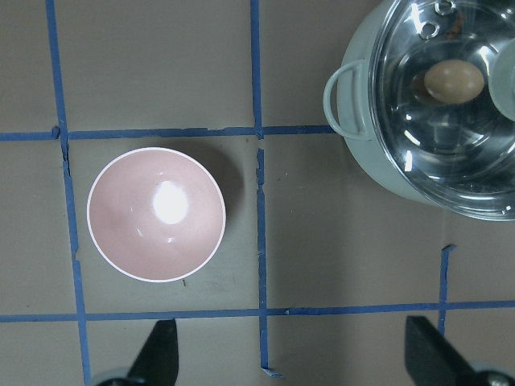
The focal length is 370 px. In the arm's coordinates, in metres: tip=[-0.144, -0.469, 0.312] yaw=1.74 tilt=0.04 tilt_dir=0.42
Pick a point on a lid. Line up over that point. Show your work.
Lid: at (442, 68)
Where the gripper would land: (267, 203)
Offset right in the picture: about 0.141 m
Offset up in the picture: about 0.137 m
Picture right, in the arm's axes = (cos(yaw), sin(yaw)) = (cos(1.74), sin(1.74)) = (-0.168, 0.986)
Picture up, in the arm's axes = (-sin(yaw), cos(yaw)) = (-0.986, -0.168)
Move = offset right * picture right + offset up * picture up = 0.141 * (-0.168, 0.986) + 0.137 * (-0.986, -0.168) = (-0.159, 0.116) m
Target = tip + move = (-0.144, -0.469) + (-0.159, 0.116) = (-0.303, -0.353) m
Distance to move = sqrt((-0.159)^2 + 0.116^2) = 0.197 m
Lined up before moving (within 0.02 m)? 0.197 >= 0.02, so no
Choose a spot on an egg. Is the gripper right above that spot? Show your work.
Egg: at (453, 80)
Where the gripper would land: (267, 203)
Offset right in the picture: about 0.146 m
Offset up in the picture: about 0.126 m
Picture right, in the arm's axes = (cos(yaw), sin(yaw)) = (cos(1.74), sin(1.74)) = (-0.168, 0.986)
Picture up, in the arm's axes = (-sin(yaw), cos(yaw)) = (-0.986, -0.168)
Move = offset right * picture right + offset up * picture up = 0.146 * (-0.168, 0.986) + 0.126 * (-0.986, -0.168) = (-0.149, 0.123) m
Target = tip + move = (-0.144, -0.469) + (-0.149, 0.123) = (-0.293, -0.346) m
Distance to move = sqrt((-0.149)^2 + 0.123^2) = 0.193 m
Lined up (within 0.02 m)? 0.193 >= 0.02, so no
